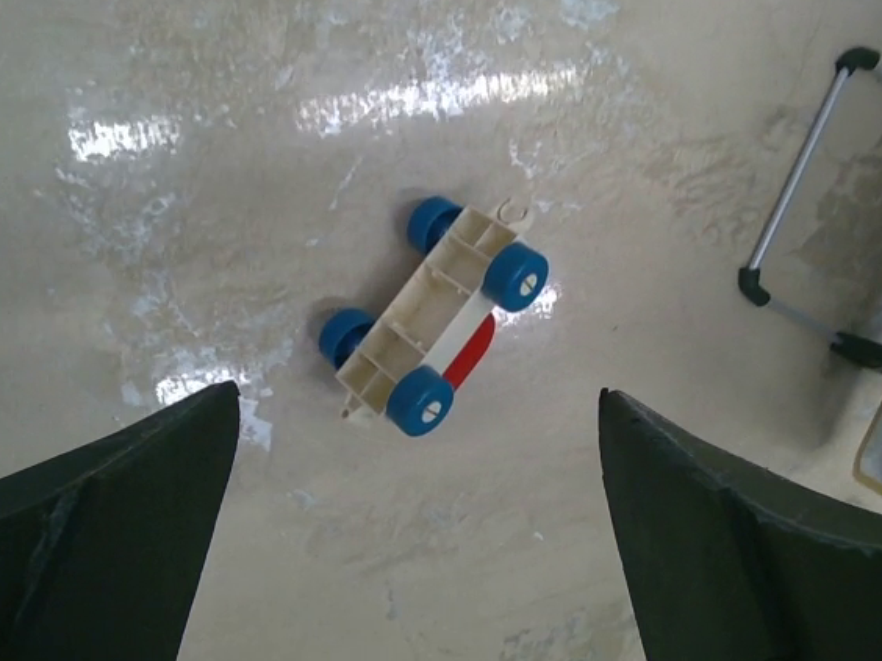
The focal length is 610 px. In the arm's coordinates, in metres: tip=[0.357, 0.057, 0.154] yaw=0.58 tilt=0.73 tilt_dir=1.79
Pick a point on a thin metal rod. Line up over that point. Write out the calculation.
Thin metal rod: pixel (809, 146)
Where the gripper would land: (339, 309)
Error right in the picture: about 0.274 m
Error up in the picture: about 0.080 m
Picture right, in the arm's axes = (cos(yaw), sin(yaw)) = (cos(0.58), sin(0.58)) = (0.836, 0.548)
Picture up, in the arm's axes = (-sin(yaw), cos(yaw)) = (-0.548, 0.836)
Move = error right * picture right + error up * picture up = 0.274 * (0.836, 0.548) + 0.080 * (-0.548, 0.836) = (0.185, 0.217) m
Goal = tip + move = (0.357, 0.057) + (0.185, 0.217) = (0.542, 0.274) m
Distance to move = sqrt(0.185^2 + 0.217^2) = 0.285 m
Lined up already (within 0.02 m)? 0.285 >= 0.02, so no
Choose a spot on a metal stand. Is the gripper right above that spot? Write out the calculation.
Metal stand: pixel (862, 350)
Where the gripper would land: (339, 309)
Error right in the picture: about 0.338 m
Error up in the picture: about -0.048 m
Picture right, in the arm's axes = (cos(yaw), sin(yaw)) = (cos(0.58), sin(0.58)) = (0.836, 0.548)
Picture up, in the arm's axes = (-sin(yaw), cos(yaw)) = (-0.548, 0.836)
Move = error right * picture right + error up * picture up = 0.338 * (0.836, 0.548) + (-0.048) * (-0.548, 0.836) = (0.309, 0.145) m
Goal = tip + move = (0.357, 0.057) + (0.309, 0.145) = (0.666, 0.202) m
Distance to move = sqrt(0.309^2 + 0.145^2) = 0.341 m
Lined up (within 0.02 m)? 0.341 >= 0.02, so no
